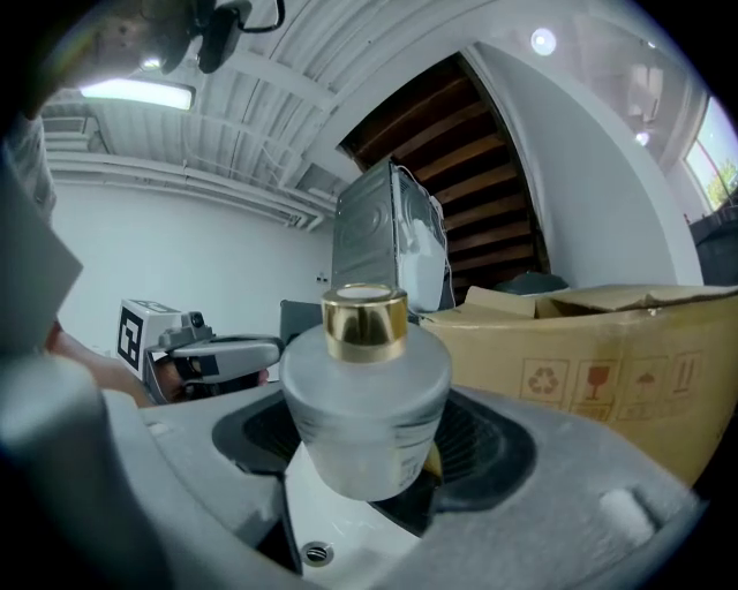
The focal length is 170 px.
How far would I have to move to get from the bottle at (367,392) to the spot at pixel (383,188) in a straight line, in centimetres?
Best guess: 91.6 centimetres.
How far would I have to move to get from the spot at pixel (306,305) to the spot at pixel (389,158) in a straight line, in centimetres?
Best guess: 185.4 centimetres.
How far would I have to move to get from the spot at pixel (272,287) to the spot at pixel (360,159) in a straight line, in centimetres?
Best guess: 181.7 centimetres.
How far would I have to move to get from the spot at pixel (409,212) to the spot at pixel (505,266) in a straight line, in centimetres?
Best guess: 171.9 centimetres.
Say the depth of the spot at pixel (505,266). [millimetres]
Its depth is about 1770 millimetres.
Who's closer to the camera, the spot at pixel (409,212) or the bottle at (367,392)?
Pretty sure it's the bottle at (367,392).
